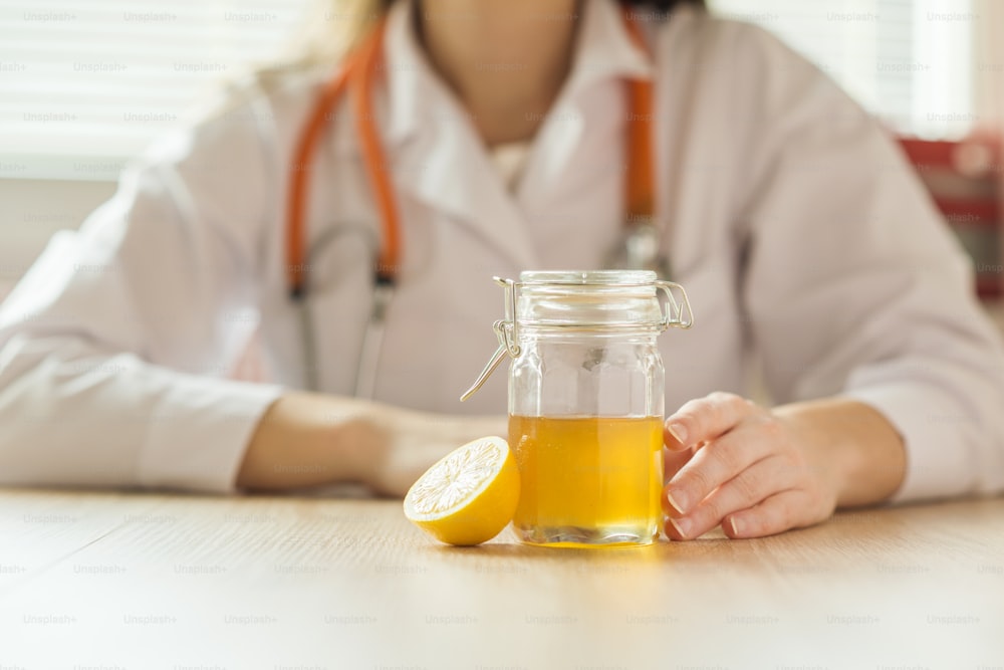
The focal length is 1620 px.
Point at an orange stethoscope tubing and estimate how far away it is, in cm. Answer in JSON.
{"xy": [388, 201], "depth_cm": 116.3}
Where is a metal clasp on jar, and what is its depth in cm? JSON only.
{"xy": [512, 333], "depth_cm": 76.3}
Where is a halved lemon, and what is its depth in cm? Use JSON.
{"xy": [467, 493], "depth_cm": 72.7}
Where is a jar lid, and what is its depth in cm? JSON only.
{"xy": [582, 306], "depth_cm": 73.8}
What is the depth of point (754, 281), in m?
1.173
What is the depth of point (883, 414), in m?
0.939
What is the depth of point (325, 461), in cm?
94.1
